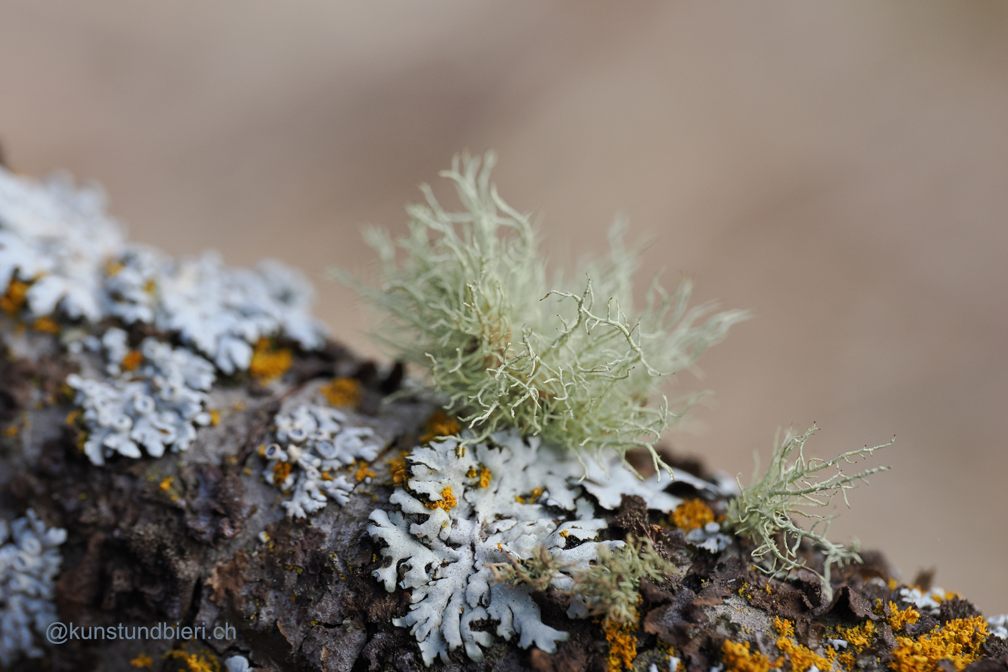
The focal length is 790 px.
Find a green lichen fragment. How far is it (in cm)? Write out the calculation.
Pixel: (533, 326)
Opposite edges: (367, 241), (691, 404)
Size in pixels = √((691 - 367)² + (404 - 241)²) = 363 px
Physical size ≈ 2.7 cm
Depth = focal length × physical size / size in pixels = 790 × 2.7 / 363 = 5.9 cm
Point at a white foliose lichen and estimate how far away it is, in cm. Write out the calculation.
Pixel: (215, 302)
Opposite edges: (106, 282), (324, 326)
Size in pixels = √((324 - 106)² + (326 - 282)²) = 222 px
Physical size ≈ 2.0 cm
Depth = focal length × physical size / size in pixels = 790 × 2.0 / 222 = 7.1 cm
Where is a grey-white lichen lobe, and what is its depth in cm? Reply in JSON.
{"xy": [318, 457], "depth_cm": 5.8}
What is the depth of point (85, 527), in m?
0.059
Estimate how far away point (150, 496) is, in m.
0.058
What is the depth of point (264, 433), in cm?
6.1
